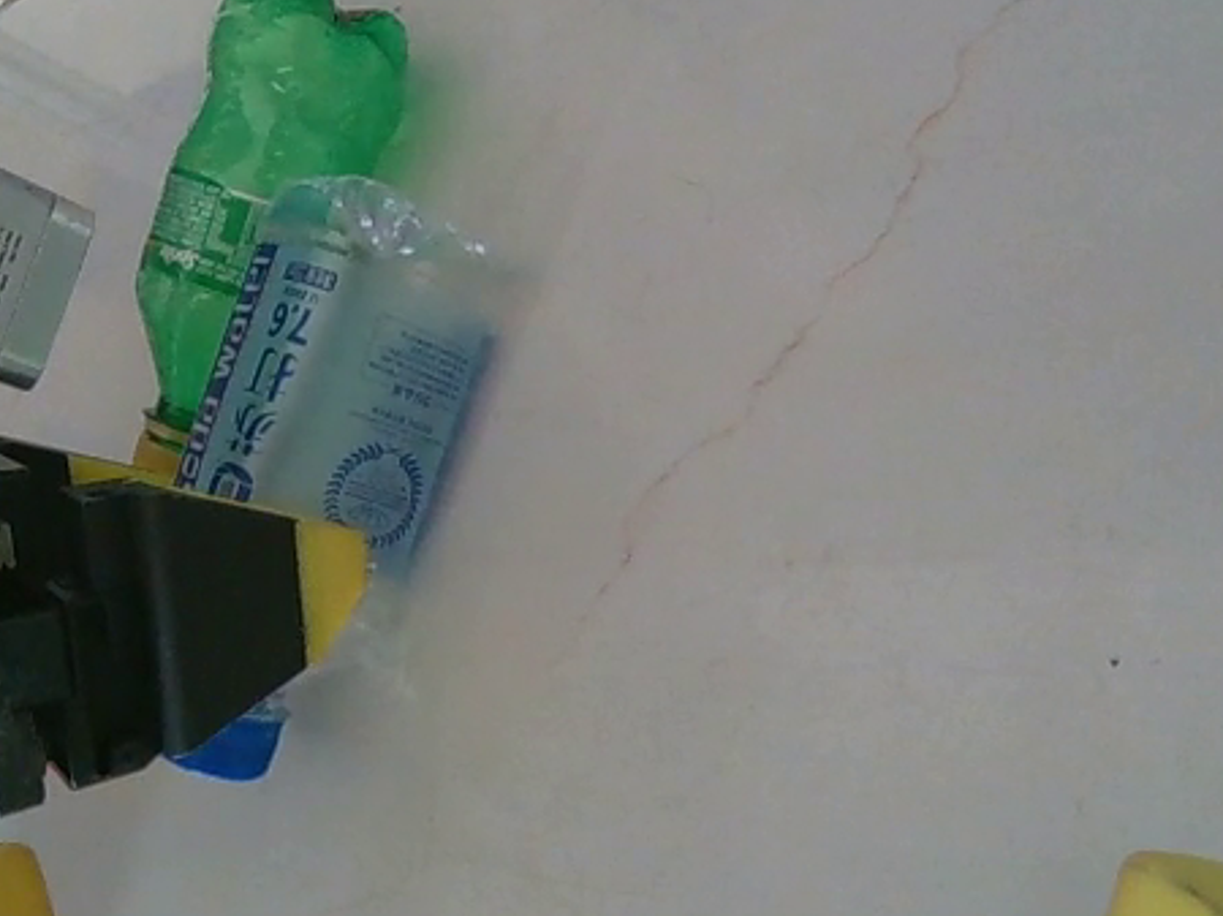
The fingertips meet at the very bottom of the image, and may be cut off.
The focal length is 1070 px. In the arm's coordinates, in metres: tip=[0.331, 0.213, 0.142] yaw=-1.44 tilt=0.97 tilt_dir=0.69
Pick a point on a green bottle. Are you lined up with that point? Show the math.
Green bottle: pixel (256, 115)
Where the gripper would land, going straight down: (1009, 886)
Offset right in the picture ≈ -0.171 m
Offset up in the picture ≈ 0.211 m
Picture right, in the arm's axes = (cos(yaw), sin(yaw)) = (cos(-1.44), sin(-1.44)) = (0.130, -0.991)
Picture up, in the arm's axes = (-sin(yaw), cos(yaw)) = (0.991, 0.130)
Move = offset right × picture right + offset up × picture up = -0.171 × (0.130, -0.991) + 0.211 × (0.991, 0.130) = (0.187, 0.197) m
Target = tip + move = (0.331, 0.213) + (0.187, 0.197) = (0.518, 0.410) m
Length of the move = √(0.187² + 0.197²) = 0.272 m
Lined up (within 0.02 m)? 0.272 ≥ 0.02, so no
